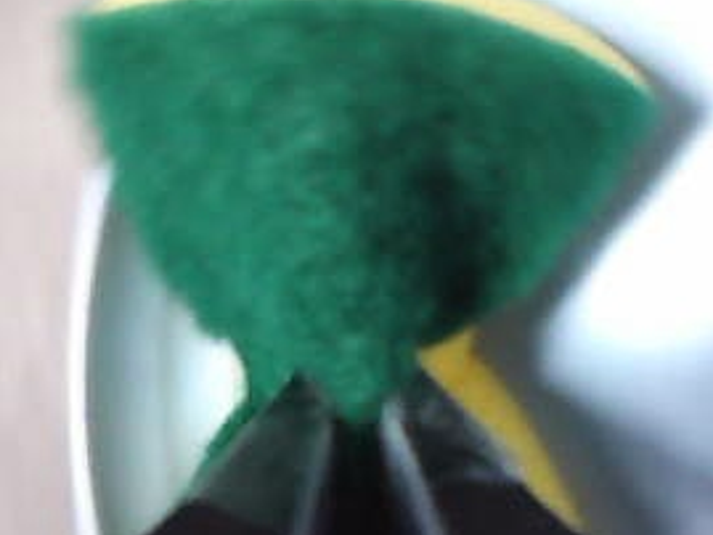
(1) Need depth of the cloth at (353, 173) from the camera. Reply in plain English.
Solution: 0.137 m, roughly.
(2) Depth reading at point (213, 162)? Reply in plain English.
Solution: It's about 0.145 m away.
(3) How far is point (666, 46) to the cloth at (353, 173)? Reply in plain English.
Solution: Estimated: 0.106 m.
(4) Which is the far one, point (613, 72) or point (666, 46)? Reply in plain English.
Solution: Point (666, 46) is more distant.
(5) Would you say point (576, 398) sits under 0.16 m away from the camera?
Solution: No
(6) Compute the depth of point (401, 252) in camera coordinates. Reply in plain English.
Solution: Depth: 0.136 m.
